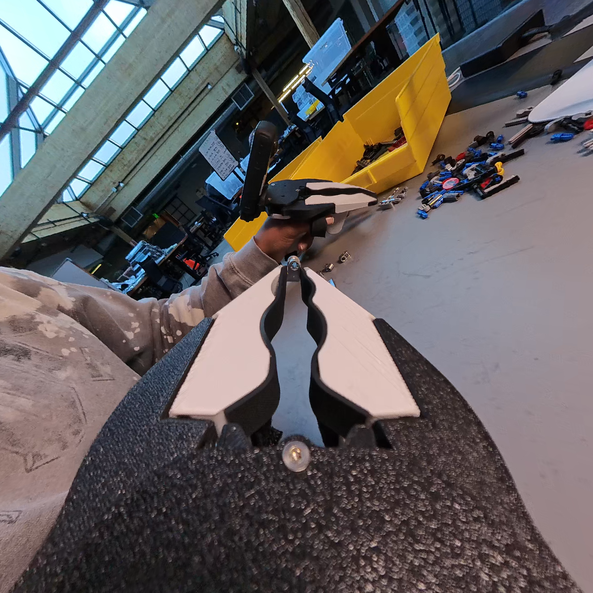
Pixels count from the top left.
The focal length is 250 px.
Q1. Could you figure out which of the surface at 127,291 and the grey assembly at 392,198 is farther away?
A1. My answer is the surface at 127,291.

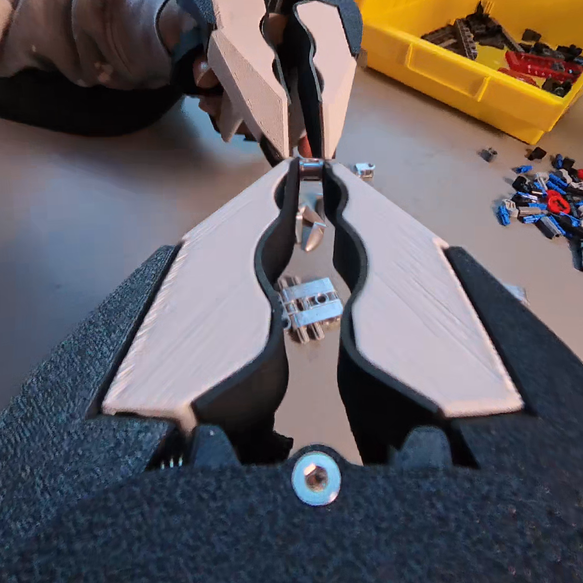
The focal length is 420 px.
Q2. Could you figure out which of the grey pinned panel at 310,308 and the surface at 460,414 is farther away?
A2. My answer is the grey pinned panel at 310,308.

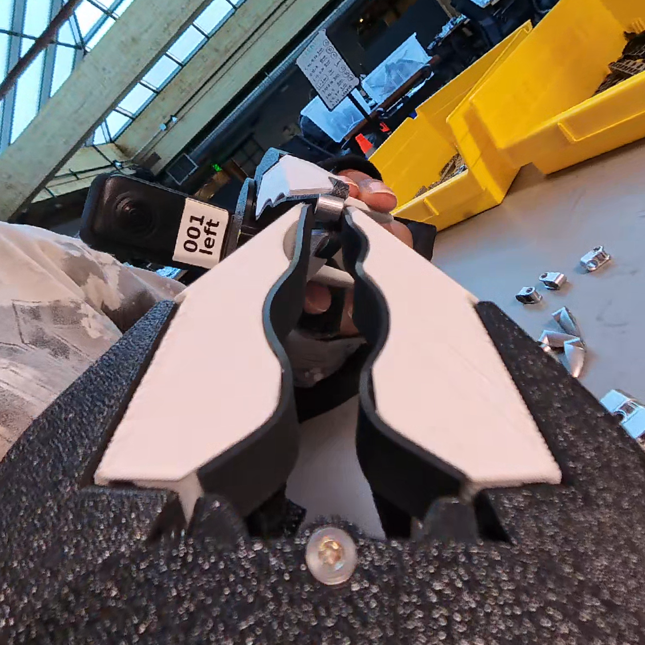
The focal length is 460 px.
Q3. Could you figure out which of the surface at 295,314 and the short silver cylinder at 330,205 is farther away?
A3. My answer is the short silver cylinder at 330,205.

